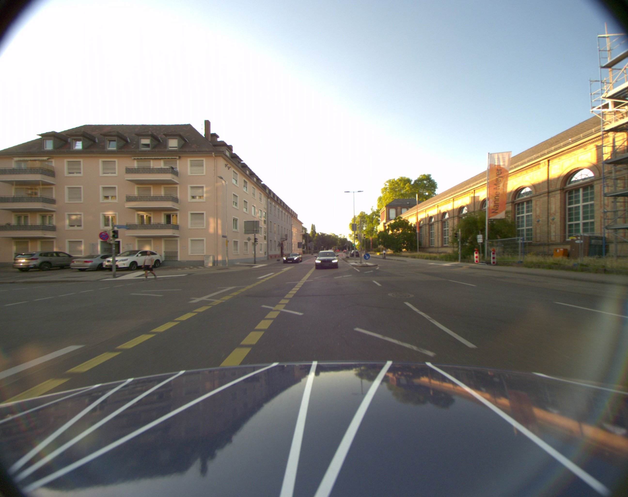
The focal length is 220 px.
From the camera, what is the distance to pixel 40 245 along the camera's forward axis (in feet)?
72.4

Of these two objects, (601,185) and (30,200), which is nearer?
(601,185)

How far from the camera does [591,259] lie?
14314 mm

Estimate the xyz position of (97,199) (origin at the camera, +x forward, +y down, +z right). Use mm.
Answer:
(22022, -5078, -21761)

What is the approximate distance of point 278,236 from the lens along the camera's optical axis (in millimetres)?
45908

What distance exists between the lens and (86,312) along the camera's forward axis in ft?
21.2

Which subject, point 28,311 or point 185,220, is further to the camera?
point 185,220

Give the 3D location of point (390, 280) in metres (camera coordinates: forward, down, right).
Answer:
(11.69, 1.58, 3.98)

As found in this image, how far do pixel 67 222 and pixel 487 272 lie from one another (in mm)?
38200

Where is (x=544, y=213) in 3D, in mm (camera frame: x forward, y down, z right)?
(20302, -3445, 21056)

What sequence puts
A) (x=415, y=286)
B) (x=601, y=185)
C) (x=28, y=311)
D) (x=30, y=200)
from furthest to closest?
(x=30, y=200), (x=601, y=185), (x=415, y=286), (x=28, y=311)

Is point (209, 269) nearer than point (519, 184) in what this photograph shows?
Yes

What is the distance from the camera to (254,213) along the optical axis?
32.3 m

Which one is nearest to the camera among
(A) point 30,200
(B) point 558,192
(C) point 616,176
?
(C) point 616,176

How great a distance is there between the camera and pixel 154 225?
68.6ft

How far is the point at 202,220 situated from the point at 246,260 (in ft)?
26.0

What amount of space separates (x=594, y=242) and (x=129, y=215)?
3900 cm

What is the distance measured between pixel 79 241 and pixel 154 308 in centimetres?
2440

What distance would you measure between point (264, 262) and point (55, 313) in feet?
81.1

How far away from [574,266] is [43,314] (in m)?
24.4

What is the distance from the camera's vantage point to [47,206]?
2120cm

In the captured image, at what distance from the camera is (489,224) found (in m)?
21.5

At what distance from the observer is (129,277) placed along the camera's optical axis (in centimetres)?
1521
